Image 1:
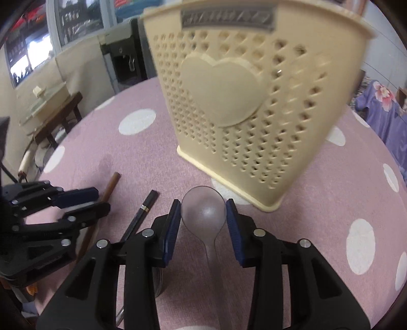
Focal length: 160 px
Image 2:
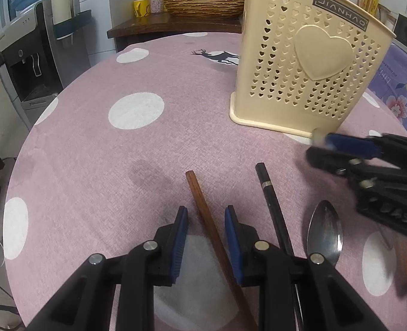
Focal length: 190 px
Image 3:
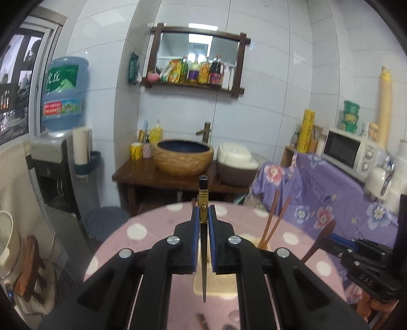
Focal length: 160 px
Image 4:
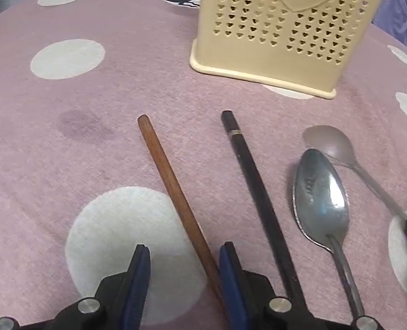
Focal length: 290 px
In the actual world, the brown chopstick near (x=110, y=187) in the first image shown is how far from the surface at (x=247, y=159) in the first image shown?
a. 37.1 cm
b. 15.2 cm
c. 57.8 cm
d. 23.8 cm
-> b.
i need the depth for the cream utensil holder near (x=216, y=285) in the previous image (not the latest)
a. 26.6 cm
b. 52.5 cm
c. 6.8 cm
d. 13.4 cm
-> a.
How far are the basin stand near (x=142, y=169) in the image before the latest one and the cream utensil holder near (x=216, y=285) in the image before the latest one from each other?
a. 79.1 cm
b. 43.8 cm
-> a.
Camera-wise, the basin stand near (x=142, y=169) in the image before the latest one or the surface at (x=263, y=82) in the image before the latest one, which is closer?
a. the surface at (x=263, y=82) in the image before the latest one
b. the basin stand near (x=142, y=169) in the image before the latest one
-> b.
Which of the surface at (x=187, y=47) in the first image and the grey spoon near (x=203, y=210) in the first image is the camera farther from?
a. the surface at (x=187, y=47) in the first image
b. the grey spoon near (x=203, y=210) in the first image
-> b.
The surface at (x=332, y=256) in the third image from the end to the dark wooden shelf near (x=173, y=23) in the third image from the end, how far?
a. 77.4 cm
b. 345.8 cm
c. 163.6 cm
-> a.
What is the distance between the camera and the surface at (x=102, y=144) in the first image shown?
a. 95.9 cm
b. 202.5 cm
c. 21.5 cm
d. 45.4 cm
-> c.
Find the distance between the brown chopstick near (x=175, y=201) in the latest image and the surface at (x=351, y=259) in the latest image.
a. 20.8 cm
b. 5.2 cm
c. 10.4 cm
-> c.
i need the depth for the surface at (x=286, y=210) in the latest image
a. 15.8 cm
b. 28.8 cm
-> a.
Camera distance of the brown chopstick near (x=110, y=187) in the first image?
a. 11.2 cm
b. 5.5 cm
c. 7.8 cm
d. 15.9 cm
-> d.
